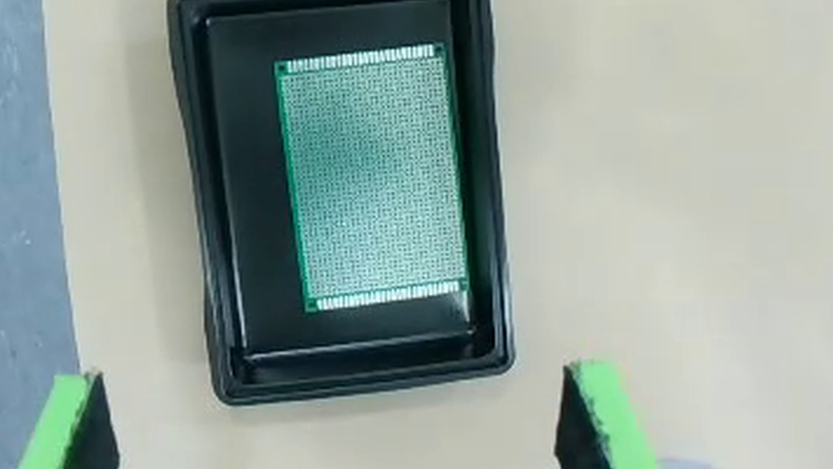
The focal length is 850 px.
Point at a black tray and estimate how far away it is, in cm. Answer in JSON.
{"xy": [280, 348], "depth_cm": 39.7}
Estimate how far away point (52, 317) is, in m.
1.282
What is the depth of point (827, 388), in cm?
42.8
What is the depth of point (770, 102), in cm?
41.1
